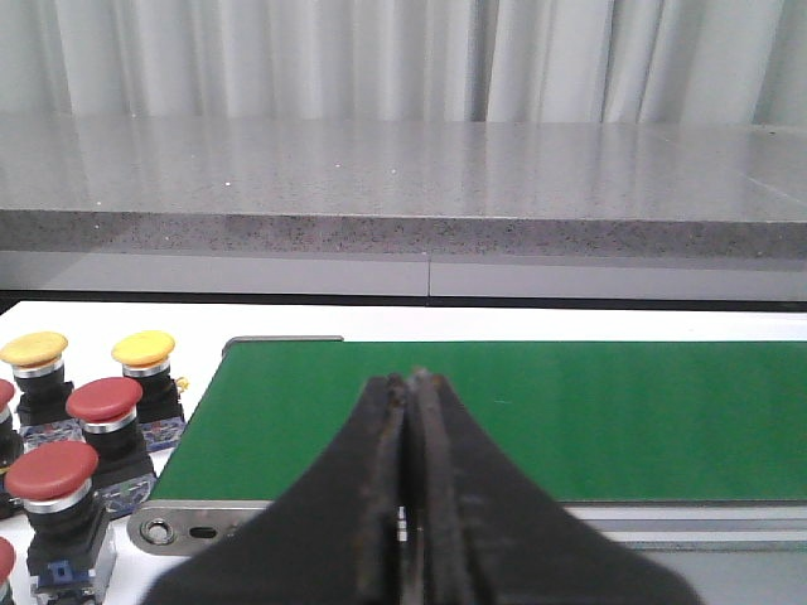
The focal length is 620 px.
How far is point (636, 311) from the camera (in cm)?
61.8
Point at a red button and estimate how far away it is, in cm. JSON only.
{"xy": [52, 472], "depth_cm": 28.6}
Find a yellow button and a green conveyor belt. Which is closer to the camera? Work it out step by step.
Yellow button: pixel (141, 349), depth ≈ 39.2 cm
Green conveyor belt: pixel (603, 421), depth ≈ 33.3 cm
Comparison: 33.3 < 39.2
Closer to the camera: green conveyor belt
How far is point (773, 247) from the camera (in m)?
0.588
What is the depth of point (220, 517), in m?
0.272
